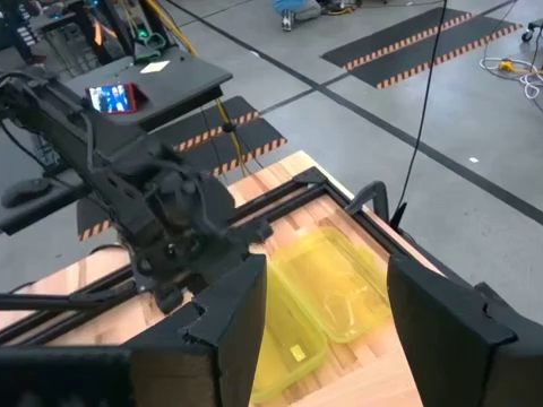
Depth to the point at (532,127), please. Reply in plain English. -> Depth: 6.9 ft.
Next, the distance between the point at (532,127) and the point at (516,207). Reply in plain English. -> My estimate is 2.4 ft.
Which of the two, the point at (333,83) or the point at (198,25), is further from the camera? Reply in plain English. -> Looks like the point at (198,25).
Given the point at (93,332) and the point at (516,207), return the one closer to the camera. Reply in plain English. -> Going with the point at (93,332).
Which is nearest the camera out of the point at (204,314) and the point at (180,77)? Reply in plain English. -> The point at (204,314), I think.
